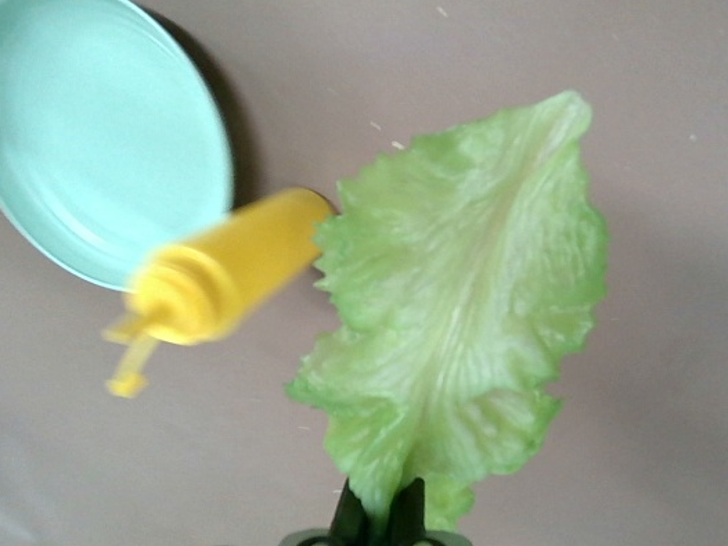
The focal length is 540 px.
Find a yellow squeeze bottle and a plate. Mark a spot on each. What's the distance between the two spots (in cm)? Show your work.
Yellow squeeze bottle: pixel (195, 288), depth ≈ 23.4 cm
Plate: pixel (104, 150), depth ≈ 37.3 cm
Gap in the image plane ≈ 16.2 cm
Depth gap = 37.3 − 23.4 = 13.9 cm
Distance = √(gap in the image plane² + depth gap²) = √(16.2² + 13.9²) = 21.3 cm
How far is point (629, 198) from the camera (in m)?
0.311
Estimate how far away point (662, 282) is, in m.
0.326
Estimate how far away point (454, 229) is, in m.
0.145
